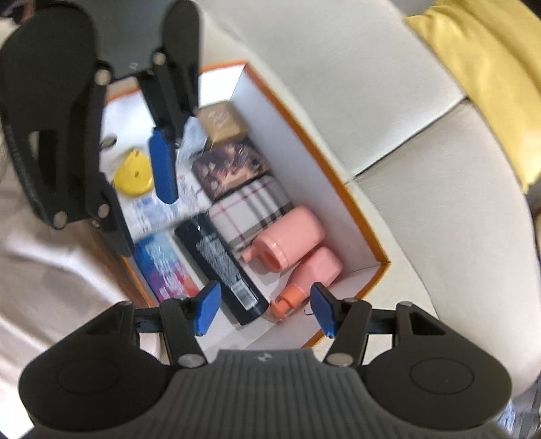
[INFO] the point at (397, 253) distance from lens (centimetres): 37.3
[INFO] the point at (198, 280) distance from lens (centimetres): 23.7
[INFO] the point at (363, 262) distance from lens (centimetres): 25.2
